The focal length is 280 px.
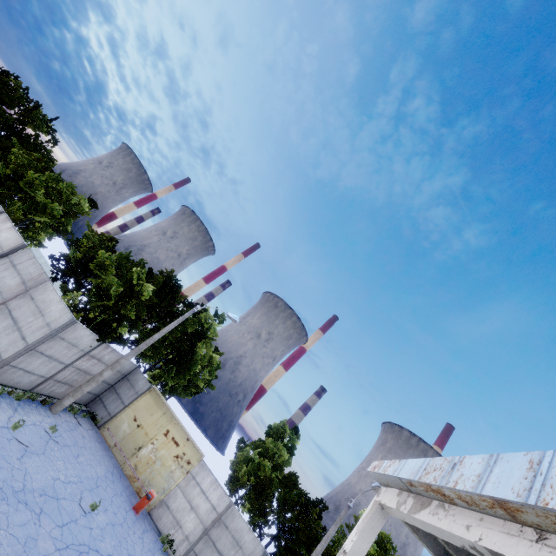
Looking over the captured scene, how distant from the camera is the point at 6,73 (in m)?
24.3

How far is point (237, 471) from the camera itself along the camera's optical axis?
23828 millimetres

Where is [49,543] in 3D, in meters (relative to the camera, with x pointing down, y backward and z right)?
(8.31, -8.70, -7.17)

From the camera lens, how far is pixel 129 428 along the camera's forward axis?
1783 centimetres

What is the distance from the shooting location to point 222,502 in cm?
1642

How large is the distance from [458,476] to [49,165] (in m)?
33.9

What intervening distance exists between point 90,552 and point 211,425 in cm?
7147

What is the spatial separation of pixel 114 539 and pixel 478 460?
14.8 m

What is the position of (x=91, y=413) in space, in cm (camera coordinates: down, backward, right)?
(873, -1784, -1196)

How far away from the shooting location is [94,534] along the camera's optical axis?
35.3ft

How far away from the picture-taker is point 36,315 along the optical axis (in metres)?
12.4

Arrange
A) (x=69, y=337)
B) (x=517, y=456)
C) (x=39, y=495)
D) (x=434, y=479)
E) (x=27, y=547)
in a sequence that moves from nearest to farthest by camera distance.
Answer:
(x=517, y=456)
(x=434, y=479)
(x=27, y=547)
(x=39, y=495)
(x=69, y=337)

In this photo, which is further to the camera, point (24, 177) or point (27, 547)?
point (24, 177)

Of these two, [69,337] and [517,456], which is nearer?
[517,456]

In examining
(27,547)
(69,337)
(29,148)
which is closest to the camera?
(27,547)

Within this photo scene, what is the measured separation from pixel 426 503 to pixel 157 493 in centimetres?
1717

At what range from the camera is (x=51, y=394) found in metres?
14.9

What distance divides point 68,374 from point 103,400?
479 cm

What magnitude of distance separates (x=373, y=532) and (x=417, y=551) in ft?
307

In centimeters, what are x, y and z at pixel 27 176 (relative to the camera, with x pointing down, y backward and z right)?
(-646, -1775, -1600)

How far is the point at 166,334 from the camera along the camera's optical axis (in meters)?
18.7

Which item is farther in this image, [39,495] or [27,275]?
[27,275]

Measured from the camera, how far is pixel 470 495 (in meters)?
3.95
